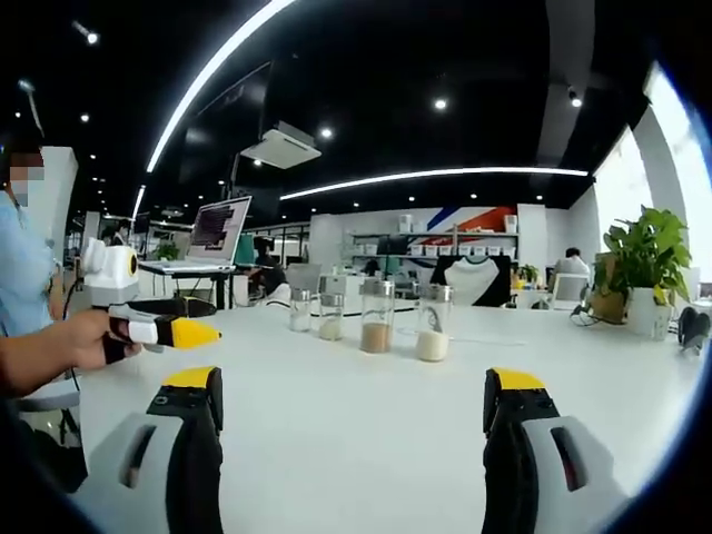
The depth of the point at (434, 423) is 0.172 m.
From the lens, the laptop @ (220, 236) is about 0.715 m away.
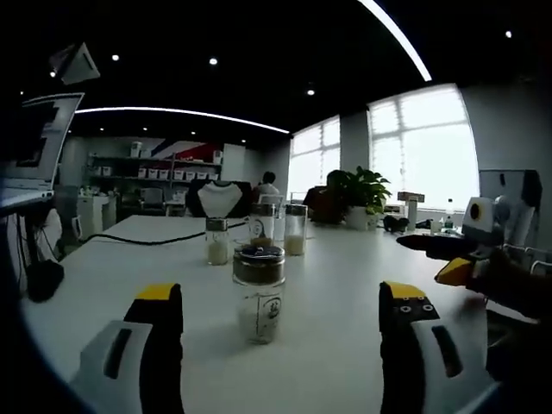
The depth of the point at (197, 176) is 4.530 m.
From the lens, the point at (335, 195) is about 1.069 m away.
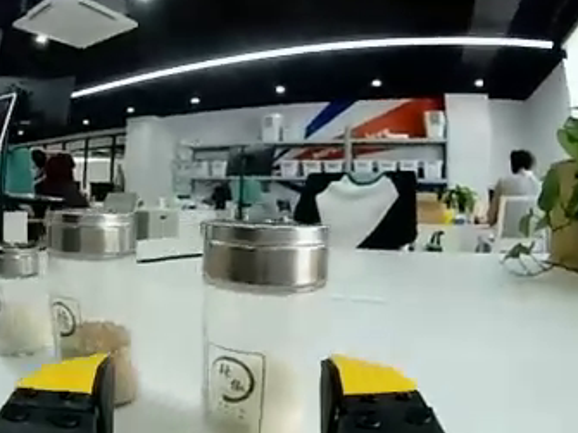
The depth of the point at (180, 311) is 0.399 m.
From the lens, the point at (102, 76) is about 4.636 m away.
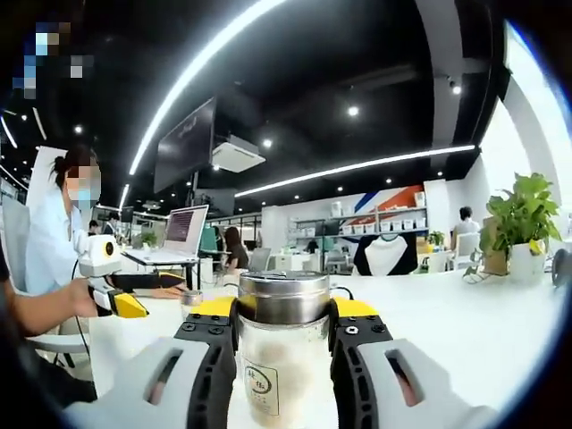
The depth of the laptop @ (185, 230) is 0.809 m.
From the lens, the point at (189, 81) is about 1.441 m away.
